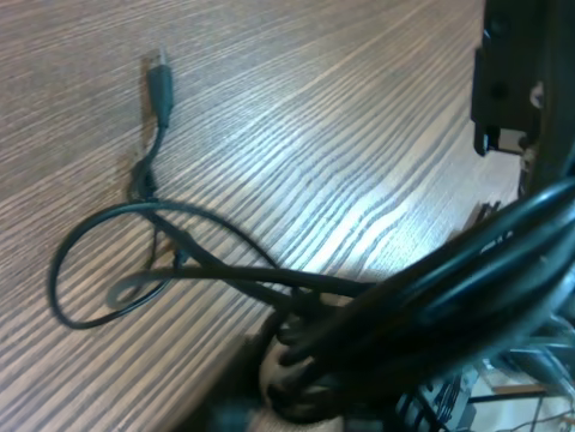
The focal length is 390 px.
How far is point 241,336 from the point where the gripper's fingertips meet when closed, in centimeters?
16.3

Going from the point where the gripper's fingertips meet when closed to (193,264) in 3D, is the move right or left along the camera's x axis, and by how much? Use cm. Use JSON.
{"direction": "left", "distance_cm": 5.8}

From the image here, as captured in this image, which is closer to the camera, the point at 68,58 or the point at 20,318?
the point at 20,318

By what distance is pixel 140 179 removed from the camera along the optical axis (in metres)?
0.23

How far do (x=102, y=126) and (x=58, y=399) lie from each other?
0.14m

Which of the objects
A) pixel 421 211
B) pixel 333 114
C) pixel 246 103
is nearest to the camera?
pixel 246 103

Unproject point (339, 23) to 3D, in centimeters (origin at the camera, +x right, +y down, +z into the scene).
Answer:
(4.6, -17.0, 34.1)

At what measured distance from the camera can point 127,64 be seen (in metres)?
0.23

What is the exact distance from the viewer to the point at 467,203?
1.387 feet

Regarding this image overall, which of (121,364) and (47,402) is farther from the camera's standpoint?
(121,364)

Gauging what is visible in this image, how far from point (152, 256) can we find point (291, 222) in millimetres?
101

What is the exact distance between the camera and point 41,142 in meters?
0.20

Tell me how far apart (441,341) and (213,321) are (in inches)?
7.67

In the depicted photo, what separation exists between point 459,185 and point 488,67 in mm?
313

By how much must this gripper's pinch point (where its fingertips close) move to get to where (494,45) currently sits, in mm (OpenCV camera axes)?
(65, -89, 27)

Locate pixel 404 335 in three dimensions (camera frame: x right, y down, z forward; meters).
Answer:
(0.020, 0.020, 0.065)

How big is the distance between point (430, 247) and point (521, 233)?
0.33 meters

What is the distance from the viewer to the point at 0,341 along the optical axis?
0.18 metres

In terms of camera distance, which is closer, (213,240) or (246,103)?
(213,240)

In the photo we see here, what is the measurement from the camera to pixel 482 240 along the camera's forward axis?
6.1cm

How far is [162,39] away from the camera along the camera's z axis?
0.803 ft

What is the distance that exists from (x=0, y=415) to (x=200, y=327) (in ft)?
0.33

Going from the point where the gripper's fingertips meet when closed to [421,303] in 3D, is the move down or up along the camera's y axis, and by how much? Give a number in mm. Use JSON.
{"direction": "up", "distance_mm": 20}

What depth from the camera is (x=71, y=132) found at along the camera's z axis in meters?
0.21

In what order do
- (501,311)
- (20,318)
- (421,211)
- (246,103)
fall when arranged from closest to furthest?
1. (501,311)
2. (20,318)
3. (246,103)
4. (421,211)

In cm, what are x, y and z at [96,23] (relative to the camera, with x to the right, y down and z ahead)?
(-10.9, -10.9, 22.3)

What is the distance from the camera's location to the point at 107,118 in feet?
0.72
